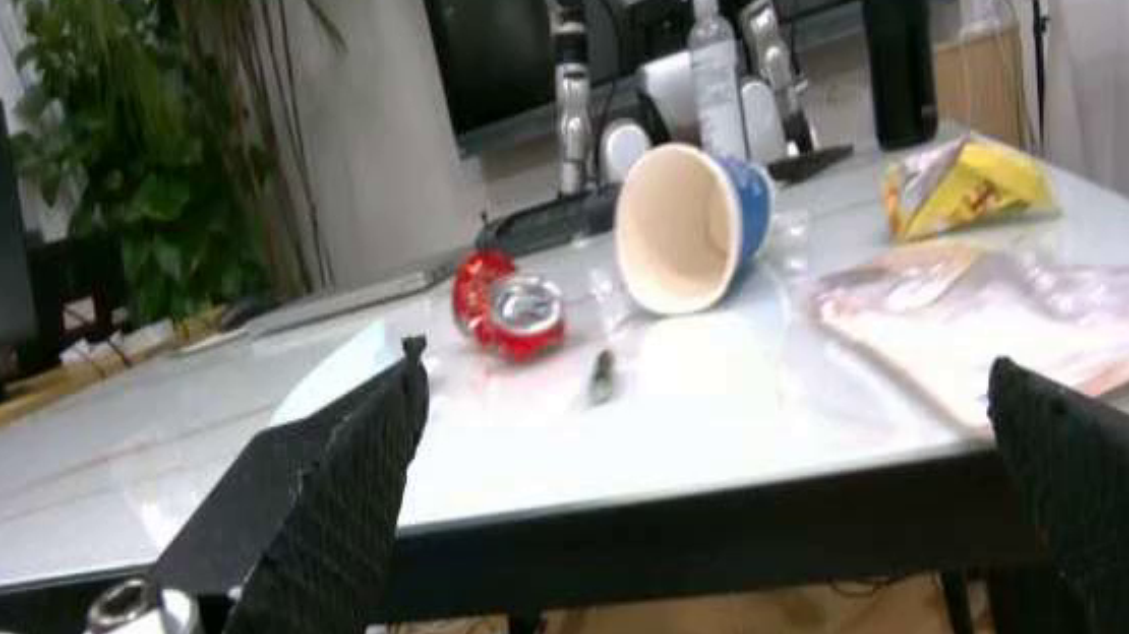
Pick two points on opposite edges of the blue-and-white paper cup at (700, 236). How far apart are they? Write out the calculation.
Actual size: about 9.9 cm
Endpoints: (617, 214), (756, 252)
Apparent size = sqrt((756 - 617)^2 + (252 - 214)^2) = 144 px
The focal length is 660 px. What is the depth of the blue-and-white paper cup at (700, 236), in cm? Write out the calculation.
Distance from the camera = focal length * actual size / apparent size = 660 * 9.9 / 144 = 45.4 cm
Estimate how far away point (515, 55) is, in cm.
251.3
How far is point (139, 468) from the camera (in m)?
0.487
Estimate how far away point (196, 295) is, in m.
2.494
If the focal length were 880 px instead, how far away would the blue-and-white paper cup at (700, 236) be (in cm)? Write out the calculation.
Distance from the camera = focal length * actual size / apparent size = 880 * 9.9 / 144 = 60.5 cm
